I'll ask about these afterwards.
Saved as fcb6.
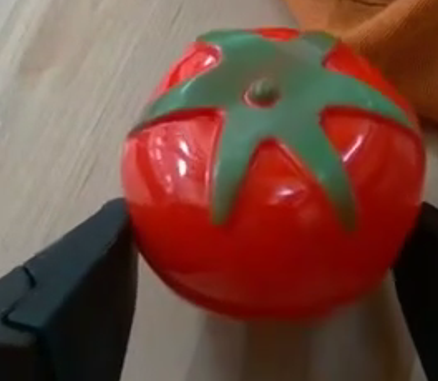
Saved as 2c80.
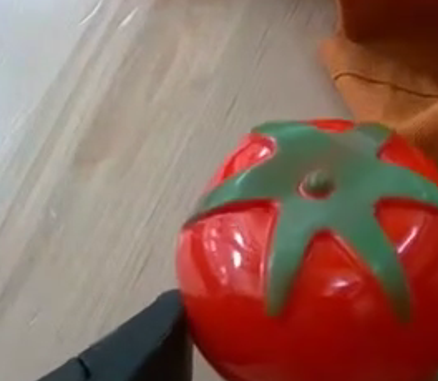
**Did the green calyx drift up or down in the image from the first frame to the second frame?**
Down

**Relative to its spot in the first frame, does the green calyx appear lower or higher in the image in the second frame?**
Lower

